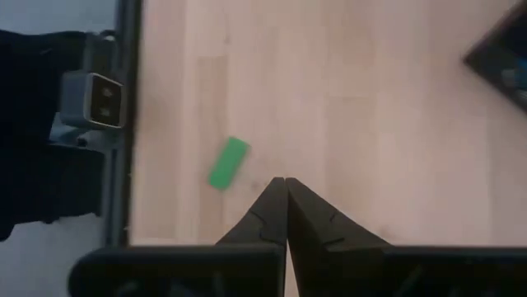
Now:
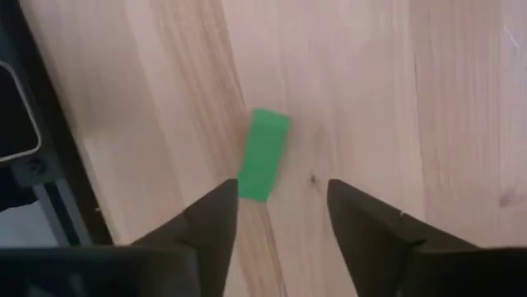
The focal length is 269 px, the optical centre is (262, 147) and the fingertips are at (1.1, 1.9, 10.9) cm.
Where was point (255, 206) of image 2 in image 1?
[216, 193]
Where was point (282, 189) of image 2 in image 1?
[234, 188]
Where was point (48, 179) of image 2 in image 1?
[115, 147]
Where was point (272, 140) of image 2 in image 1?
[235, 155]
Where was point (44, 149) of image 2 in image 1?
[121, 130]
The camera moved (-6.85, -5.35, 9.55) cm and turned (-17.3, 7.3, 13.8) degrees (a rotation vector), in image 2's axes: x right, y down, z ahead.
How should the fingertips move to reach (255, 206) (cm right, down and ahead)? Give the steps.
Match in image 1: (216, 193)
Lens distortion: small
Corrected for the turn = (216, 193) rotated by (17.3, -7.3, -13.8) degrees = (183, 126)
Shift in y = 126 - 206 = -80 px
Pixels from centre = 126 - 147 = -21 px
Depth = (focal length * move down - pixels from centre * move ahead) / shift = (269 * (-5.35) - (-21) * 9.55) / (-80) = (-1439.15 - (-200.55)) / (-80) = -1238.6 / (-80) = 15.5 cm
Right of the camera = (x - centre x) * depth / focal length = (255 - 262) * 15.5 / 269 = -0.4 cm
Down from the camera = (y - centre y) * depth / focal length = (206 - 147) * 15.5 / 269 = 3.4 cm
From the fingertips = (right, down, depth) - fingertips = (-0.4, 3.4, 15.5) - (1.1, 1.9, 10.9) = (-1.5, 1.5, 4.6) cm
Between the fingers? no
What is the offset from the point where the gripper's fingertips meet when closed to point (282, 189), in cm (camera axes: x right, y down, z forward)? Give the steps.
Match in image 1: (234, 188)
Lens distortion: small
Corrected for the turn = (234, 188) rotated by (17.3, -7.3, -13.8) degrees = (200, 117)
Shift in x = 200 - 282 = -82 px
Pixels from centre = 200 - 262 = -62 px
Depth = (focal length * move right - pixels from centre * move ahead) / shift = (269 * (-6.85) - (-62) * 9.55) / (-82) = (-1842.65 - (-592.1)) / (-82) = -1250.55 / (-82) = 15.3 cm
Right of the camera = (x - centre x) * depth / focal length = (282 - 262) * 15.3 / 269 = 1.1 cm
Down from the camera = (y - centre y) * depth / focal length = (189 - 147) * 15.3 / 269 = 2.4 cm
From the fingertips = (right, down, depth) - fingertips = (1.1, 2.4, 15.3) - (1.1, 1.9, 10.9) = (0.0, 0.5, 4.4) cm
Between the fingers? no
